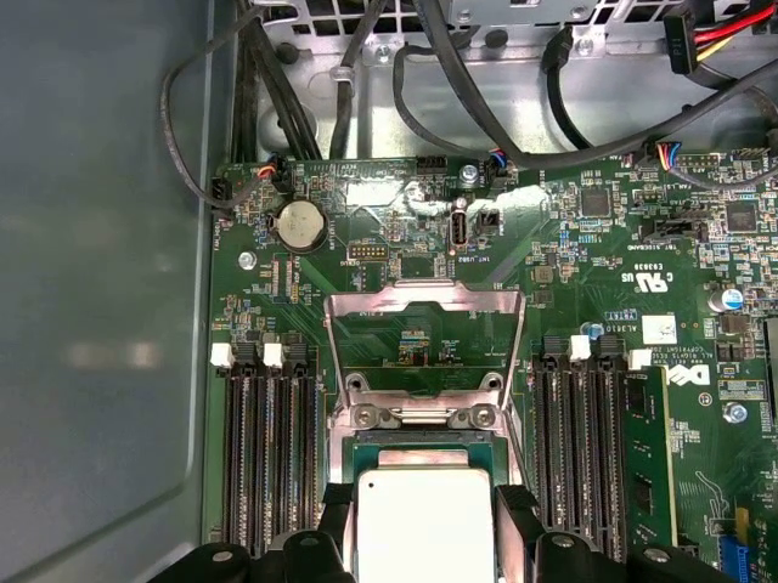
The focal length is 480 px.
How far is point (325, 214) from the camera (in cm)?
20.5
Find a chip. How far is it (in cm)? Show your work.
Pixel: (742, 213)
Opposite edges: (726, 216), (756, 216)
Size in pixels = 756 - 726 = 30 px
True size ≈ 1.2 cm
Distance from the camera = focal length × true size / size in pixels = 480 × 1.2 / 30 = 19.2 cm
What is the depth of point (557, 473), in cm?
18.5
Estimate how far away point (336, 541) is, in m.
0.112
